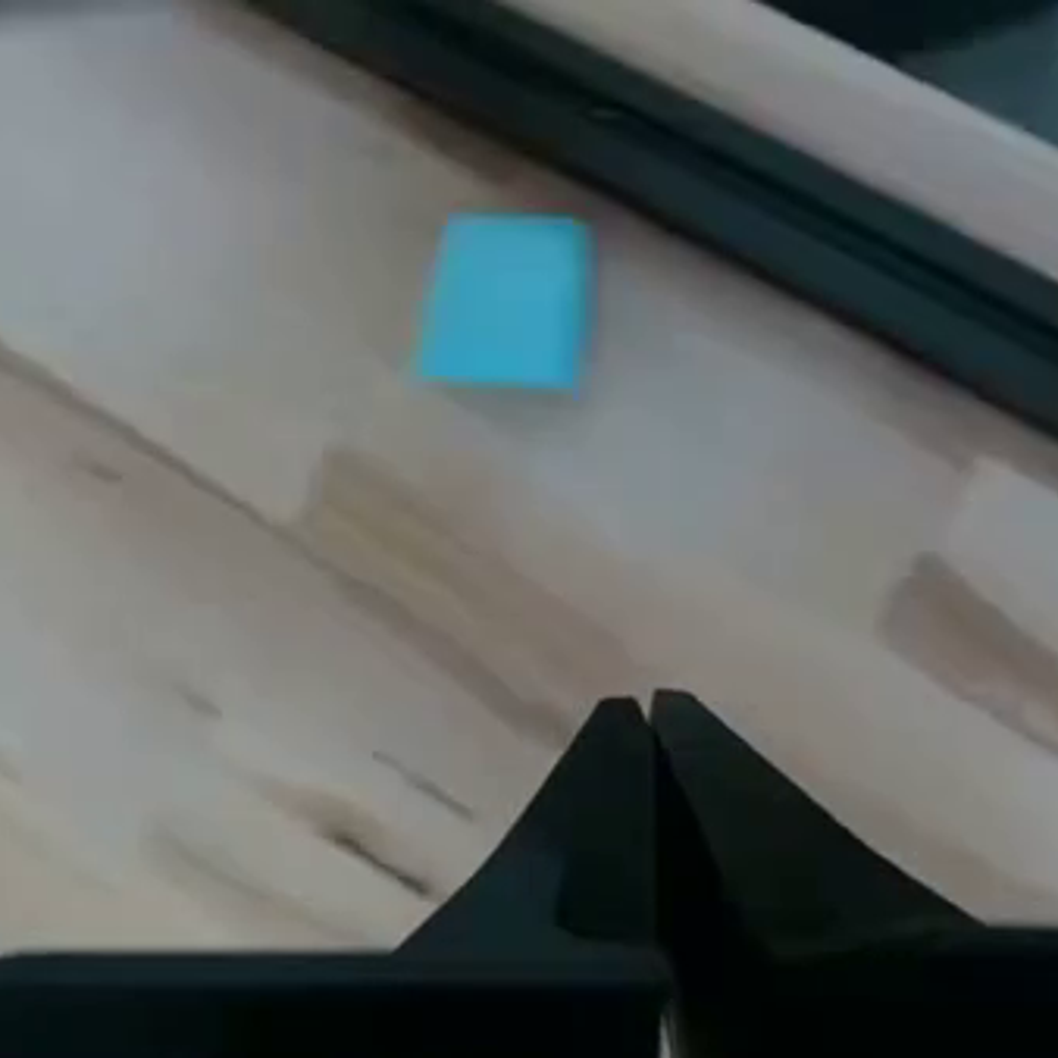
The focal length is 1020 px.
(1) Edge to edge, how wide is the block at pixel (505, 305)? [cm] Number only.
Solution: 3.2
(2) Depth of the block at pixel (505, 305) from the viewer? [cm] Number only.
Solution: 19.5
